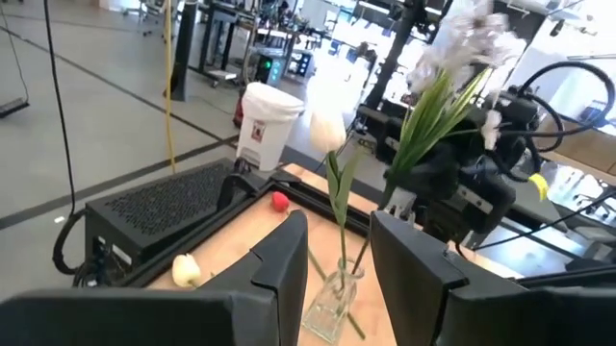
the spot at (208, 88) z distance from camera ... 409 centimeters
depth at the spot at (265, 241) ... 8 centimeters
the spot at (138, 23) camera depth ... 506 centimeters
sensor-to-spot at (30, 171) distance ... 178 centimeters
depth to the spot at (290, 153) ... 297 centimeters
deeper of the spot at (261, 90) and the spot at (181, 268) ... the spot at (261, 90)
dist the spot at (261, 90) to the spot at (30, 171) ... 157 centimeters
